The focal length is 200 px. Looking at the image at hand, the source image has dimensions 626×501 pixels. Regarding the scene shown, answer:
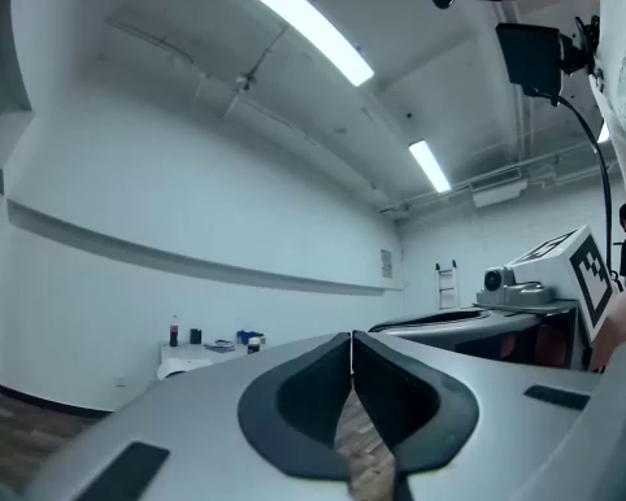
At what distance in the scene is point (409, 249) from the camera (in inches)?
163.34

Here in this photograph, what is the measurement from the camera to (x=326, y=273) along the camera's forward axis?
8.800 ft

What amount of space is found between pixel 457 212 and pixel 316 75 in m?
3.684

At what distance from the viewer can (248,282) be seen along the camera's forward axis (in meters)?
2.136

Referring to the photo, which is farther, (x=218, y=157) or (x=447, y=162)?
(x=447, y=162)

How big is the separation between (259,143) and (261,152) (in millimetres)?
135

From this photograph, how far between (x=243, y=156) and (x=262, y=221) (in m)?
0.819

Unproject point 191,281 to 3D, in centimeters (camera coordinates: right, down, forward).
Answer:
(-115.1, 29.7, 176.5)

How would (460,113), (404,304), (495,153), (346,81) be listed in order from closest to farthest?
1. (346,81)
2. (460,113)
3. (495,153)
4. (404,304)

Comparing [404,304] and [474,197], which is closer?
[474,197]

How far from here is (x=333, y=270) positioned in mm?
2772

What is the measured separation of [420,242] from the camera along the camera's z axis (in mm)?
3982

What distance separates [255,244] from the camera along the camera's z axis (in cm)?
210.7

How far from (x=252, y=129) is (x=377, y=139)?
1.732 m

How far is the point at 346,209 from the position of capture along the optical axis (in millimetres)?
3243

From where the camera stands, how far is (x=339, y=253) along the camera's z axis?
2.932m

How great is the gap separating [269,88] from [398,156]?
83.37 inches

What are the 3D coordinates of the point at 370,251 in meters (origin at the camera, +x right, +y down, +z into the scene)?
(1.056, 0.020, 3.501)

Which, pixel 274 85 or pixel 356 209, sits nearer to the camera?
pixel 274 85

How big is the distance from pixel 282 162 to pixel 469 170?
335.9 centimetres

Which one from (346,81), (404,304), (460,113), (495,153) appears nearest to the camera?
(346,81)

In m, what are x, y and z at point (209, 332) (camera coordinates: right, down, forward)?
(-0.998, 0.790, 1.771)

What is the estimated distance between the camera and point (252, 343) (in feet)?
4.443
